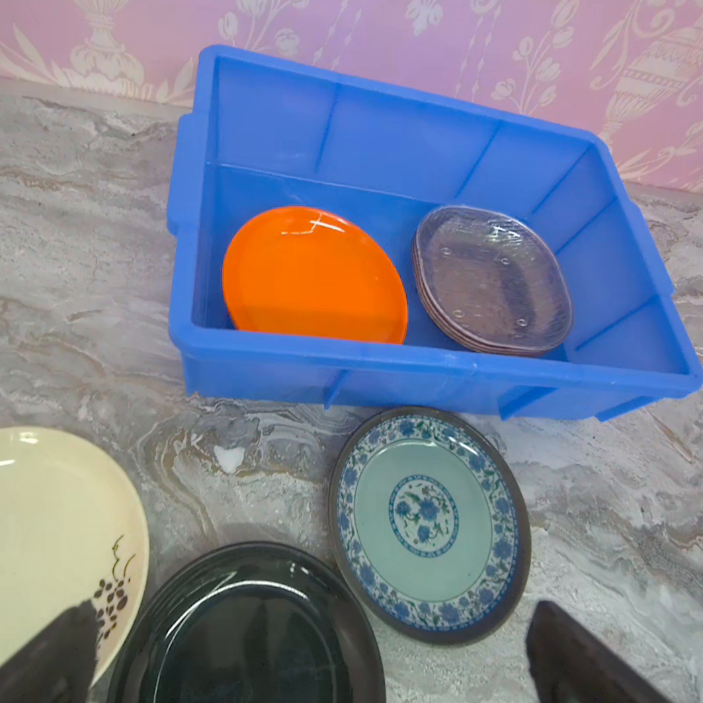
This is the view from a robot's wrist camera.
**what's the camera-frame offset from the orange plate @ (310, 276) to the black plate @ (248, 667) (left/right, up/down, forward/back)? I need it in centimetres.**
3.5 cm to the left, 23.2 cm down and 10.8 cm back.

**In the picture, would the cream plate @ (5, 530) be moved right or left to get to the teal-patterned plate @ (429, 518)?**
Right.

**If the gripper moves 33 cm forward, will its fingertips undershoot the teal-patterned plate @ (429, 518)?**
No.

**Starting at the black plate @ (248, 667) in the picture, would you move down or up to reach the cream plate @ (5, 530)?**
Up.

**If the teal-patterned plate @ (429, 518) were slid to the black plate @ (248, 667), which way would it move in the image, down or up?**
Down.

